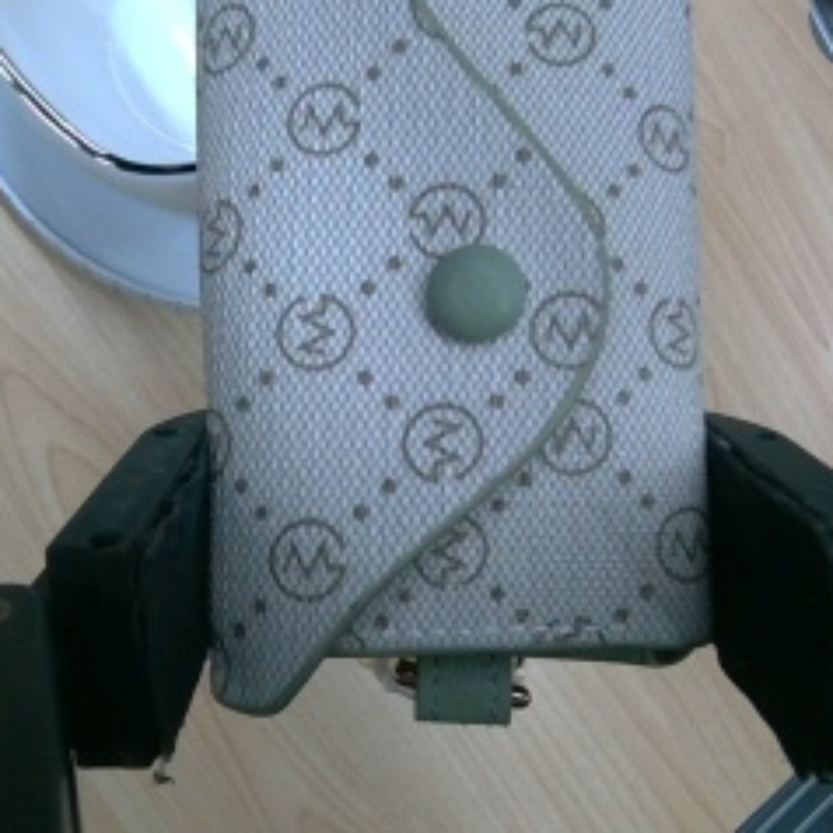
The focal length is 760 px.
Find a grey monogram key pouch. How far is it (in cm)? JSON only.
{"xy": [453, 309], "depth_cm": 7.2}
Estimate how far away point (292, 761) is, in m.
0.255
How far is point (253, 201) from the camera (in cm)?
7.5
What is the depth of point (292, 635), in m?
0.072
